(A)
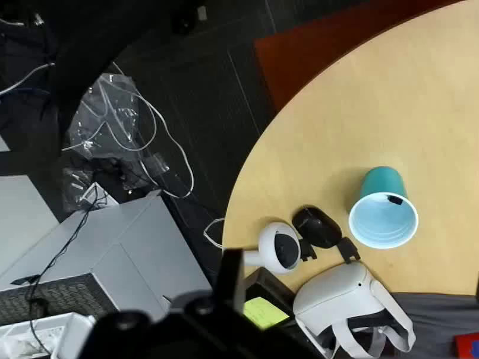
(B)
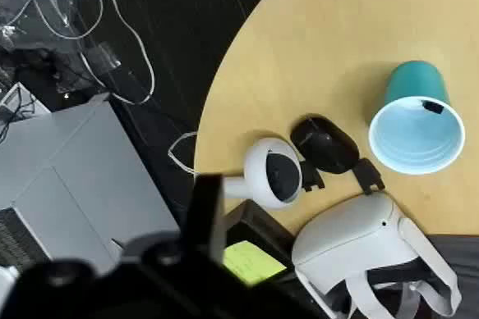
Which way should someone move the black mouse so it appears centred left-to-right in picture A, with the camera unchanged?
left
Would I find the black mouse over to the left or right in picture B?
right
